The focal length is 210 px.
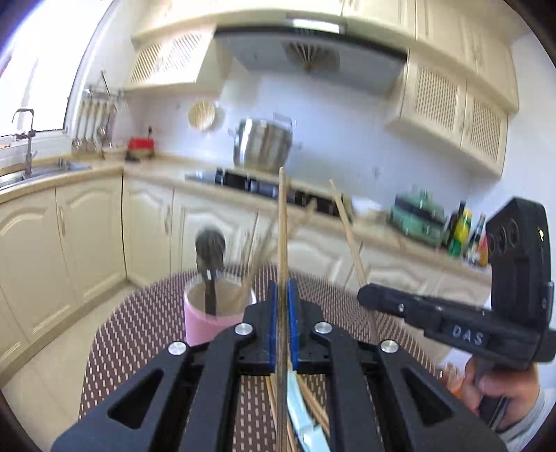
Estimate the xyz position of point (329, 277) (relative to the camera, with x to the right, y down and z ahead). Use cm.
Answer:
(18.9, 16.8, 77.6)

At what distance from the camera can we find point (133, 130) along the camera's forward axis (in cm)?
125.0

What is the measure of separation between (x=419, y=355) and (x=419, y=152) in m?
1.17

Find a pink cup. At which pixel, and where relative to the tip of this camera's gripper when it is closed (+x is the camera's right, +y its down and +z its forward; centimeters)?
(205, 323), offset (-7.0, 5.2, 5.2)

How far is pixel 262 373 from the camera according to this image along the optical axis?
0.07 metres

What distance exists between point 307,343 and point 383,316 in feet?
1.33

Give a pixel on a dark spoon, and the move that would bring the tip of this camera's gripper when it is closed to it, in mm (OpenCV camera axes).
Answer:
(209, 250), offset (-75, -15, 92)

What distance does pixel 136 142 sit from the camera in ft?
3.87

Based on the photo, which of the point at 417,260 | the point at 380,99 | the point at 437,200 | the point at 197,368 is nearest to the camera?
the point at 197,368

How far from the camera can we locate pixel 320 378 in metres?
0.24

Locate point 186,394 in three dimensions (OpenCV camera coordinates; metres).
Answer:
(-0.032, 0.055, 0.052)

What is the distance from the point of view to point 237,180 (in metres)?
0.95

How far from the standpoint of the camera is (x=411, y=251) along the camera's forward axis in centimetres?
67.2

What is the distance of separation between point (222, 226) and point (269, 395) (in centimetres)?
68.3

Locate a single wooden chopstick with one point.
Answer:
(282,223)

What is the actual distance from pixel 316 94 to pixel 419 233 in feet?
3.09

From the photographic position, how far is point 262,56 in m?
0.86

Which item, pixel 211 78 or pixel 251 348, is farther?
pixel 211 78

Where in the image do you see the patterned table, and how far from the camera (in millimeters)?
(139,313), 254 millimeters

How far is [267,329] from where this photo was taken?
0.08m

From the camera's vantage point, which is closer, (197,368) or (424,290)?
(197,368)
